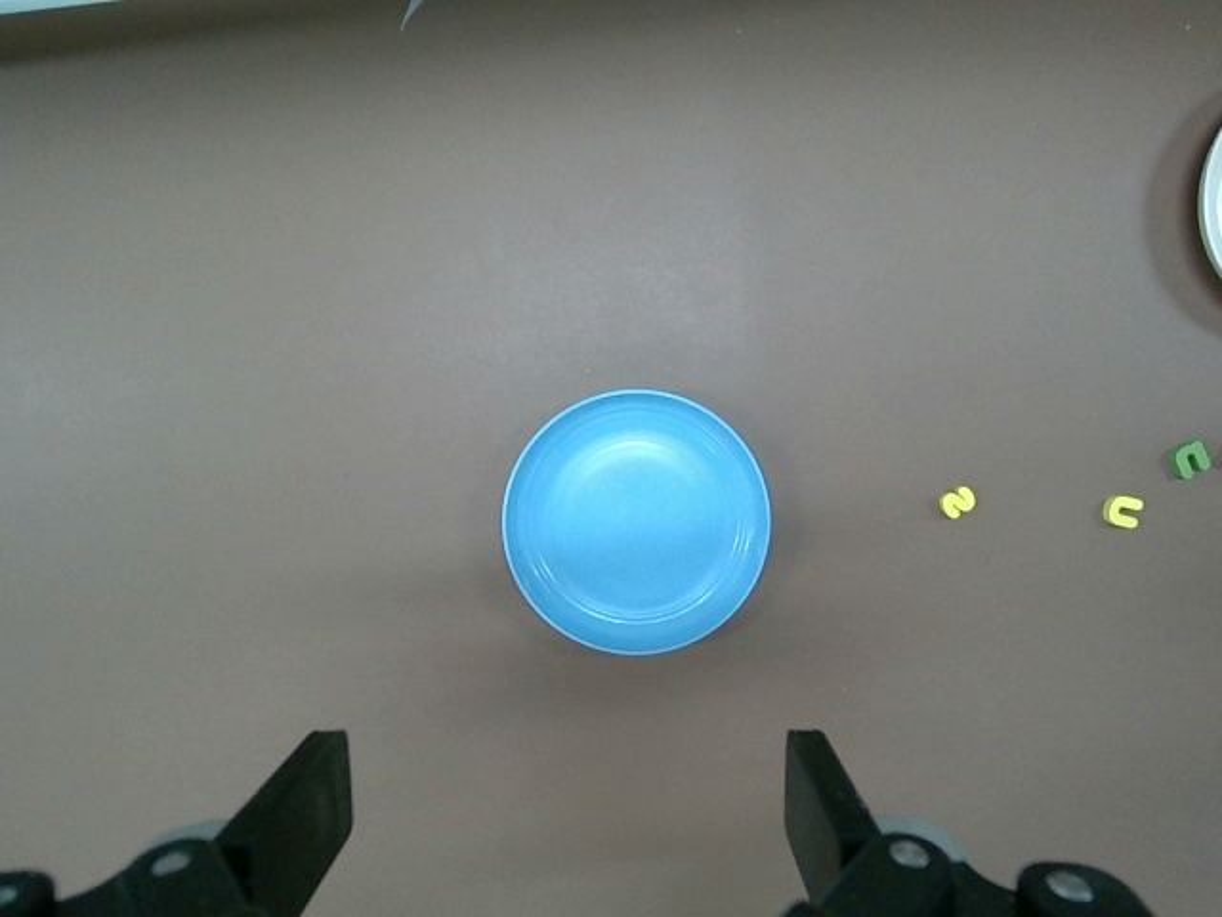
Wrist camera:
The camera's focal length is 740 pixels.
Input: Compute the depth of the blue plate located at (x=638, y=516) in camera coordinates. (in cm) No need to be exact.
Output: 56
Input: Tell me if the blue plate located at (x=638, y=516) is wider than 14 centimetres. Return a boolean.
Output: True
